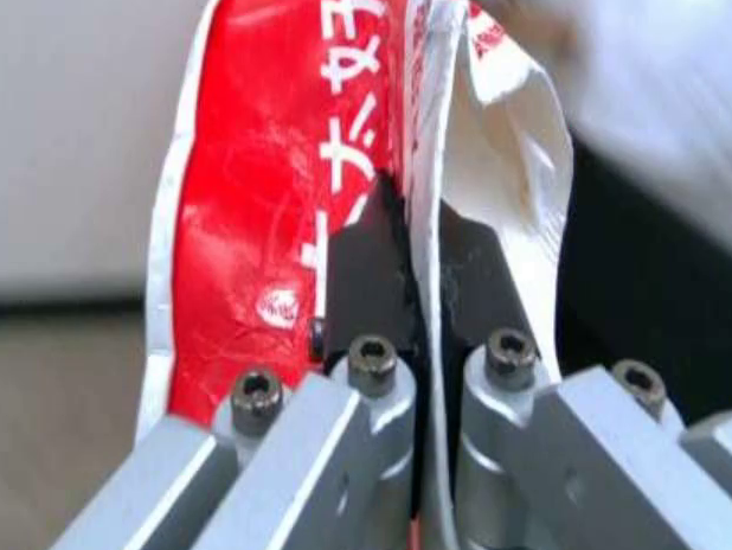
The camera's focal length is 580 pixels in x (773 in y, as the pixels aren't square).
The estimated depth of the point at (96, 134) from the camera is 81 cm.
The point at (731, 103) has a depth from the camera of 48 cm.
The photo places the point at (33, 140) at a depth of 80 cm.
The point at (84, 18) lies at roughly 75 cm from the camera.
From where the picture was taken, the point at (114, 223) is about 86 cm away.
